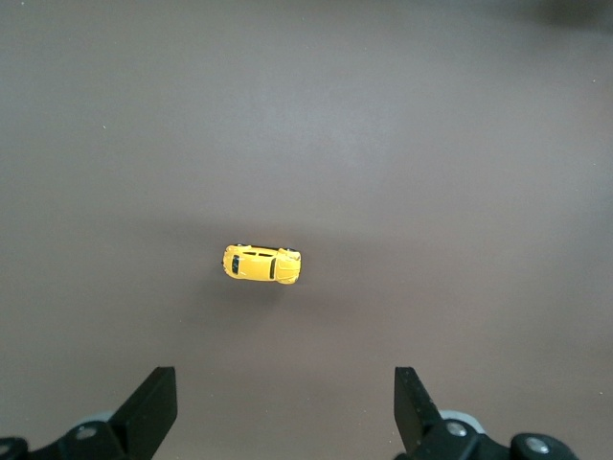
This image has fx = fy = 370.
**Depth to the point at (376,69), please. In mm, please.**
492 millimeters

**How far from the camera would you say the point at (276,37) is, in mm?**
479 millimeters

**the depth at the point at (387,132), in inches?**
19.9 inches

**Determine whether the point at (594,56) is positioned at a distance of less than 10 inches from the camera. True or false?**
false

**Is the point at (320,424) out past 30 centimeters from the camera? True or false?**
true

